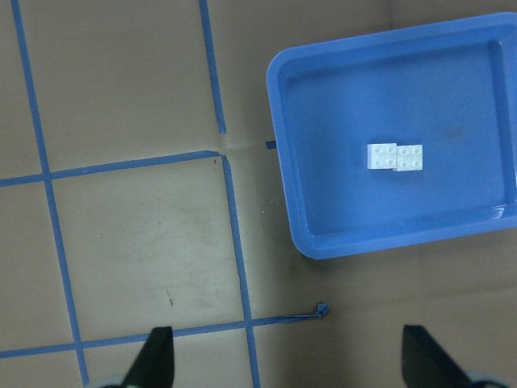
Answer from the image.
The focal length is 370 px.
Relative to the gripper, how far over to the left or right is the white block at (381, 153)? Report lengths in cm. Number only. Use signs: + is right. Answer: 13.9
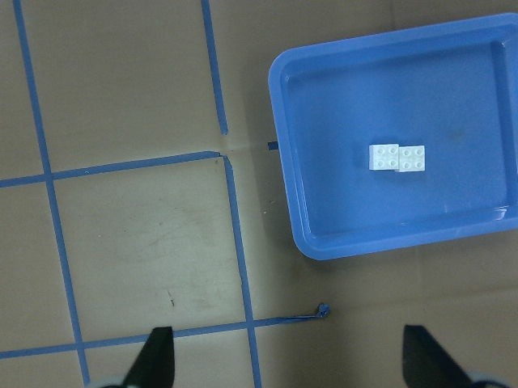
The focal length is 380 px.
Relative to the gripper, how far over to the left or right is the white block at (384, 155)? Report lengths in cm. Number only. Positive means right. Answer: 14.1
